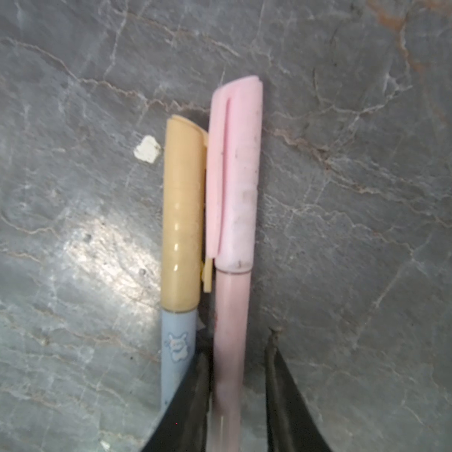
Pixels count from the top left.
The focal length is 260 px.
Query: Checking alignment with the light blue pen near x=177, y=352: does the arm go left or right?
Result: I'd say left.
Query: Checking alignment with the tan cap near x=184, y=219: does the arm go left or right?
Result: I'd say left.
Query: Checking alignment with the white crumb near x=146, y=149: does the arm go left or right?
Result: I'd say left.
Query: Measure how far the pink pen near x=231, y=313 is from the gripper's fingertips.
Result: About 2cm.
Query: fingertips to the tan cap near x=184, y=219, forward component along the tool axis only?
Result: 1cm along the approach axis.
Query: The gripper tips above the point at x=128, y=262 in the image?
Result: No.
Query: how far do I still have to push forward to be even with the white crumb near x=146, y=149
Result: 3cm or so.
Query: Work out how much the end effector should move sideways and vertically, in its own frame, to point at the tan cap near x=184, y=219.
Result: Move 1cm to the left and 5cm up.
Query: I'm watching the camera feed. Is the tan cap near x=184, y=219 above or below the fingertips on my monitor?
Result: In the picture, the tan cap near x=184, y=219 is above the fingertips.
